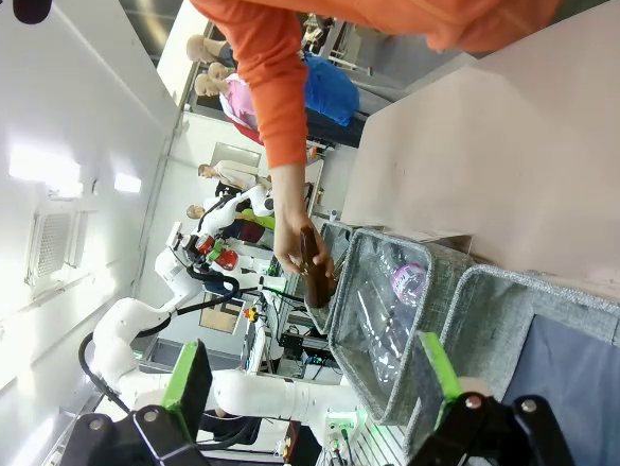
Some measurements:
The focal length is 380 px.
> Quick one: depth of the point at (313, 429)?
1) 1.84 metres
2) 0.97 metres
2
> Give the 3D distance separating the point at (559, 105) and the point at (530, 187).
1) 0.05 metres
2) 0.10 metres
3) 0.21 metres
2
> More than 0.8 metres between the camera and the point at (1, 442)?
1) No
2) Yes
2
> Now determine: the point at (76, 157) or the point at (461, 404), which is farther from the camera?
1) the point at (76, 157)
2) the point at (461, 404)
1
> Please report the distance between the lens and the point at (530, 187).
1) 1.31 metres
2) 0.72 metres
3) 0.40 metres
3
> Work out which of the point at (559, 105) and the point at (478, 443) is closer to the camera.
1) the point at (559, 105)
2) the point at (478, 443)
2
